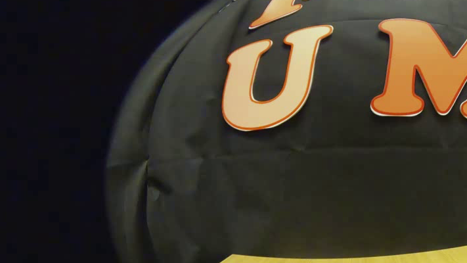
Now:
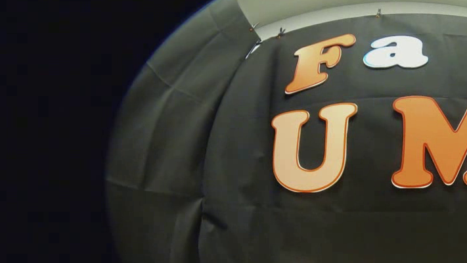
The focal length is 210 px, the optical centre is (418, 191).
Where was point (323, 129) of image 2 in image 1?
[287, 54]
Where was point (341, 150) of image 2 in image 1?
[307, 74]
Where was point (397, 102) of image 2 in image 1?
[384, 23]
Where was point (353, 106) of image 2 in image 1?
[328, 28]
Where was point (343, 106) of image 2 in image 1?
[315, 29]
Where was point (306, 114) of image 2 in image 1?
[268, 43]
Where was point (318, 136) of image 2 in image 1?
[280, 63]
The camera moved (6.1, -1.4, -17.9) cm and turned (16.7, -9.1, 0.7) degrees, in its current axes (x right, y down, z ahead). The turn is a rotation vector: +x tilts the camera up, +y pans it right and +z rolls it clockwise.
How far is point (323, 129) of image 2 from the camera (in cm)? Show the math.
Match in image 1: (287, 54)
Lens distortion: too large to triangulate
Estimated depth ≈ 64.2 cm
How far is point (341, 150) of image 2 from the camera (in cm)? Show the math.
Match in image 1: (307, 74)
Lens distortion: too large to triangulate
Estimated depth ≈ 63.8 cm
